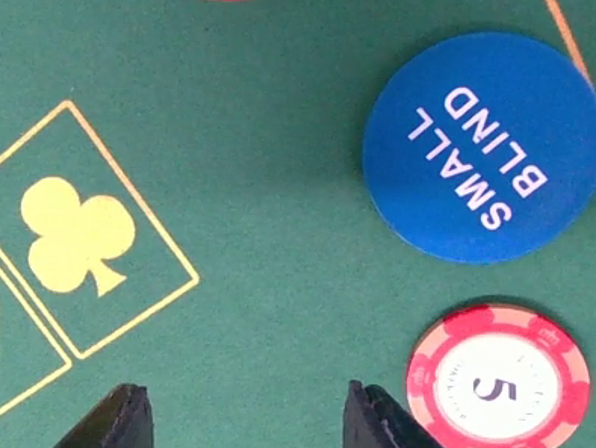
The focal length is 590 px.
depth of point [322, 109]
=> 13 cm
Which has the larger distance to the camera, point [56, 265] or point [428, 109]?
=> Point [56, 265]
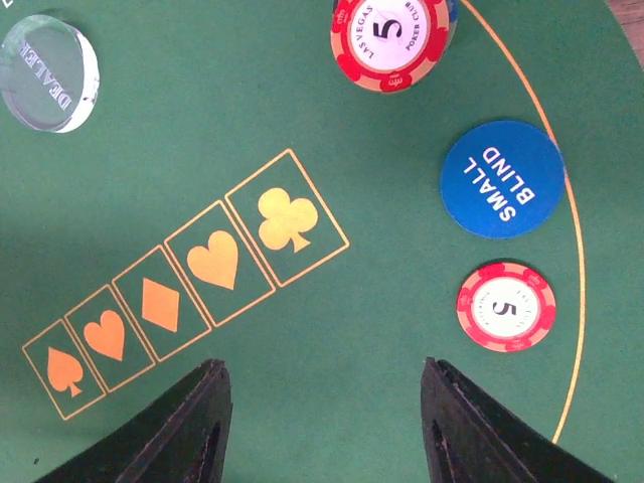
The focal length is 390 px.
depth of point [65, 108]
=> 21 cm
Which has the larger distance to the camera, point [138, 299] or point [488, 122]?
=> Point [138, 299]
